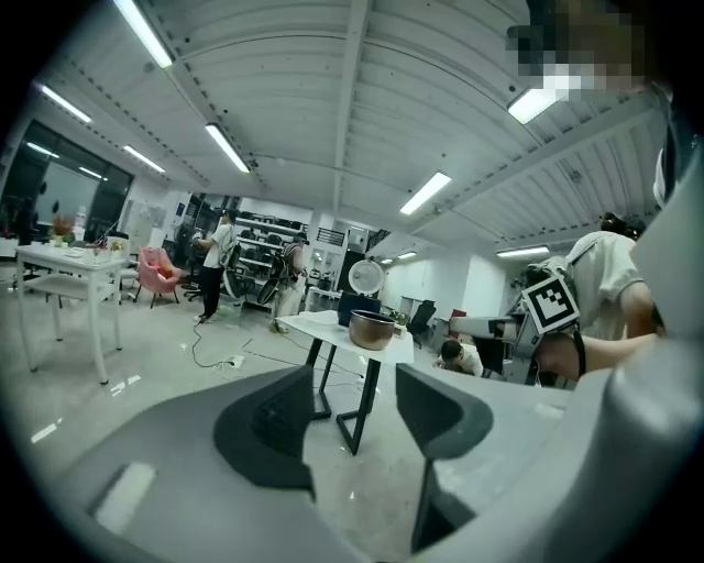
<question>Tell me the distance from the viewpoint to the spot at pixel [479, 298].
(A) 6.5 m (B) 3.5 m (C) 1.0 m (D) 1.9 m</question>
<answer>(B) 3.5 m</answer>
<question>Tell me the distance from the viewpoint to the spot at pixel [337, 401].
(A) 2.6 m (B) 1.2 m (C) 1.8 m</question>
<answer>(B) 1.2 m</answer>
<question>Tell me the distance from the viewpoint to the pot seen at [371, 329].
(A) 3.0 m (B) 1.4 m (C) 0.7 m (D) 0.3 m</question>
<answer>(C) 0.7 m</answer>
<question>Tell me the distance from the viewpoint to the spot at pixel [376, 345].
(A) 0.5 m (B) 0.7 m</question>
<answer>(B) 0.7 m</answer>
<question>Tell me the distance from the viewpoint to the spot at pixel [327, 304].
(A) 4.5 m (B) 25.6 m (C) 8.0 m (D) 14.3 m</question>
<answer>(A) 4.5 m</answer>
<question>Tell me the distance from the viewpoint to the spot at pixel [318, 164].
(A) 4.5 m (B) 1.3 m (C) 2.4 m (D) 8.3 m</question>
<answer>(C) 2.4 m</answer>
